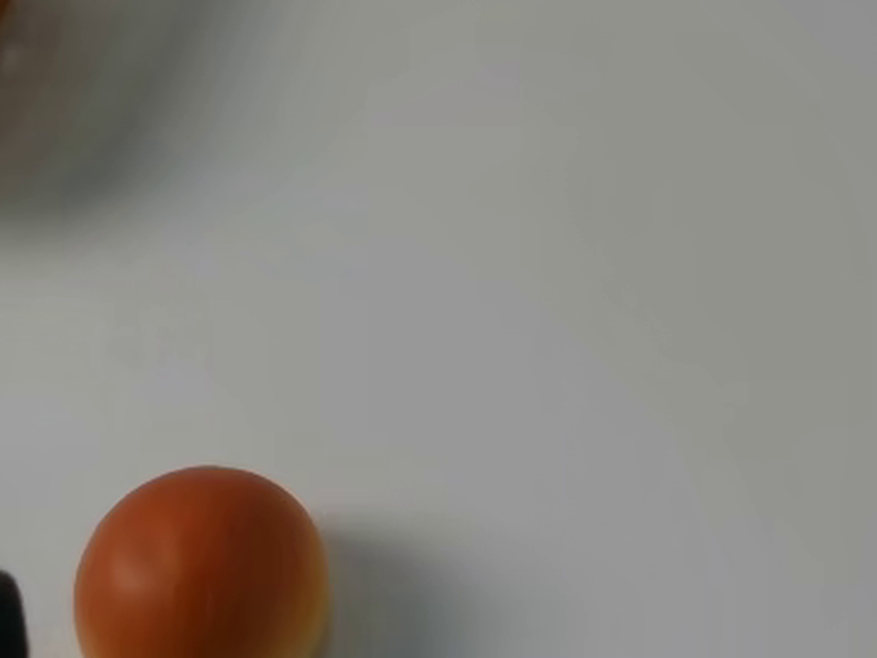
| distance, fingertips to the orange-red fruit at column 203, row 575 | 251 mm. |
